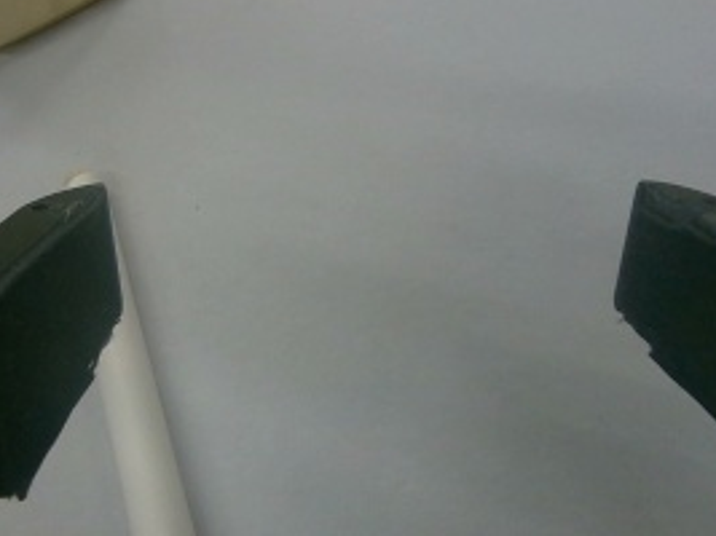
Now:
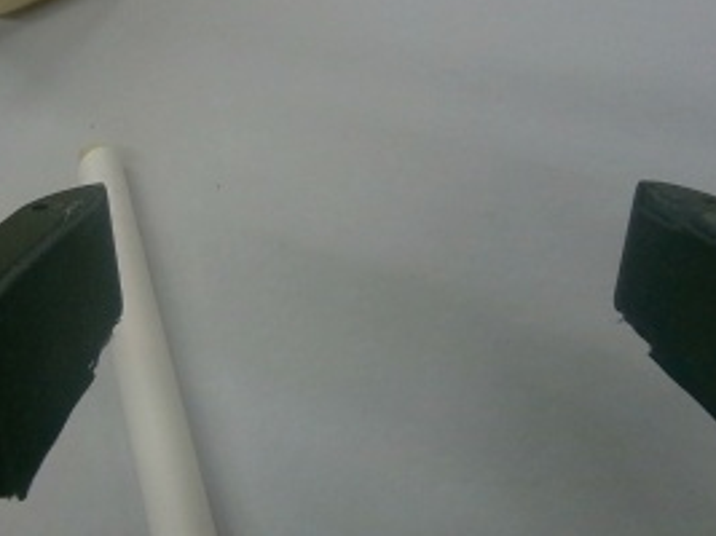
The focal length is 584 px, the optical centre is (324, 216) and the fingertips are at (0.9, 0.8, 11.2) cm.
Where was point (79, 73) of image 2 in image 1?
[64, 103]
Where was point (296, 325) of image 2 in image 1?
[276, 336]
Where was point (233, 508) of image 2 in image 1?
[212, 512]
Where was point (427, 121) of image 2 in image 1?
[408, 138]
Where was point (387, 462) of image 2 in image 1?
[366, 463]
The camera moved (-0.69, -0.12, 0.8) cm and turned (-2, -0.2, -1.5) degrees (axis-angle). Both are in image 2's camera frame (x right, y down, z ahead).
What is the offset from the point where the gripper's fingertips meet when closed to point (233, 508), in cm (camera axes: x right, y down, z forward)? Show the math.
Same point in image 1: (212, 512)
Lens distortion: small
Without the rotation = (212, 512) rotated by (2, 0.2, 1.5) degrees = (209, 484)
Shift in x = 209 - 233 = -24 px
Pixels from centre = 209 - 324 = -115 px
Depth = (focal length · move right - pixels from centre · move ahead) / shift = (584 · (-0.69) - (-115) · 0.8) / (-24) = (-402.96 - (-92)) / (-24) = -310.96 / (-24) = 13.0 cm
Right of the camera = (x - centre x) · depth / focal length = (233 - 324) · 13.0 / 584 = -2.0 cm
Down from the camera = (y - centre y) · depth / focal length = (508 - 216) · 13.0 / 584 = 6.5 cm
Offset = (right, down, depth) - fingertips = (-2.0, 6.5, 13.0) - (0.9, 0.8, 11.2) = (-2.9, 5.7, 1.8) cm
Between the fingers? no
